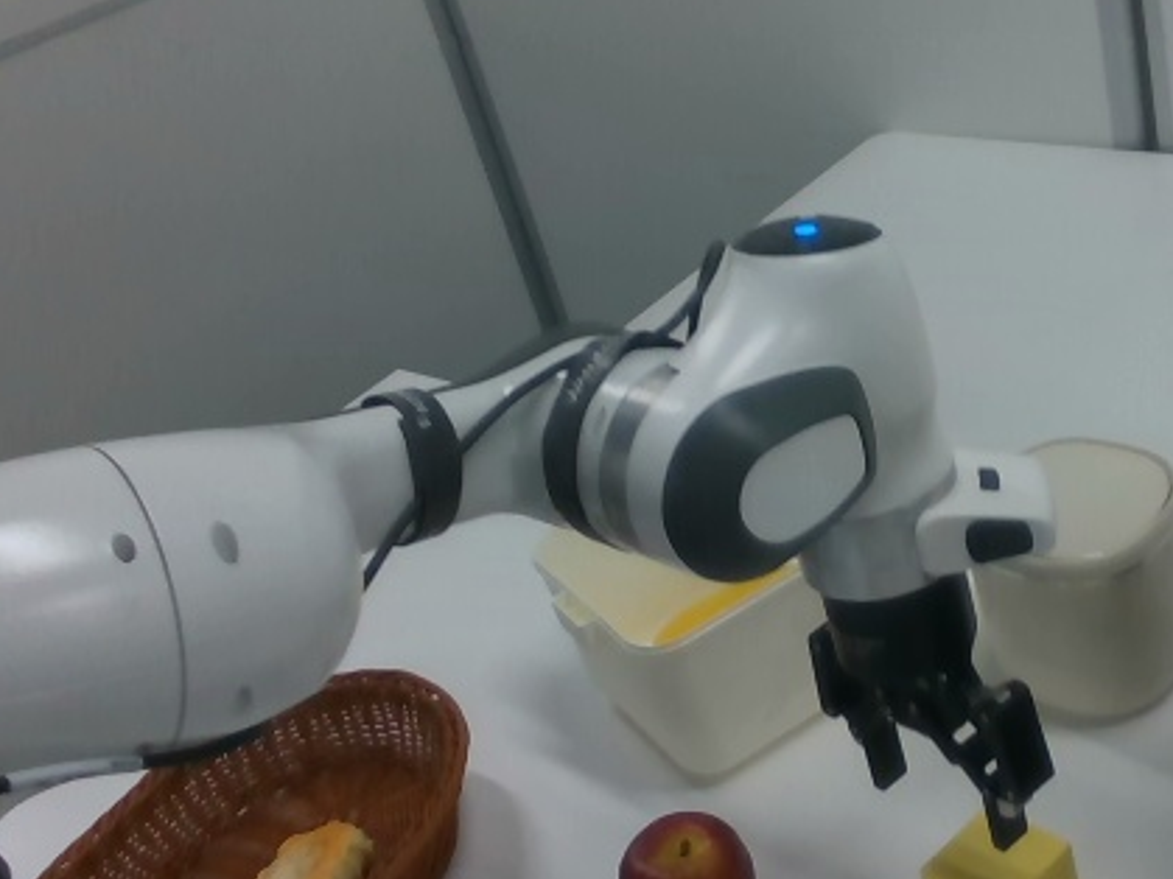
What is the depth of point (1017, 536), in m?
0.812
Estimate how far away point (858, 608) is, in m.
0.836
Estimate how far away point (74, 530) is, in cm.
54.1
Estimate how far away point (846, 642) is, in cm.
85.1
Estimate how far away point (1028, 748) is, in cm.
85.2
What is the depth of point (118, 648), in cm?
54.0
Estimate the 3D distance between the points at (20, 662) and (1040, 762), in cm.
49.9
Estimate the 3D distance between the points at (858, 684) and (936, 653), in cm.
12.3
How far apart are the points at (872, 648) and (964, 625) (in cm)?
4.9
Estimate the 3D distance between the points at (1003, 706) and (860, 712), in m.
0.107
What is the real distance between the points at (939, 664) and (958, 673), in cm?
1.5
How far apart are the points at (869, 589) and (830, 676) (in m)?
0.134
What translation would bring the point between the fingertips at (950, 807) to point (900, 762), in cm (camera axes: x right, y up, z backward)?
-2.6, 1.9, -3.2
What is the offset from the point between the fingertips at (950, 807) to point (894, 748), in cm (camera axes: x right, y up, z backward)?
-3.0, 2.8, -2.6
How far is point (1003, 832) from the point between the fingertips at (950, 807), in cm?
5.1
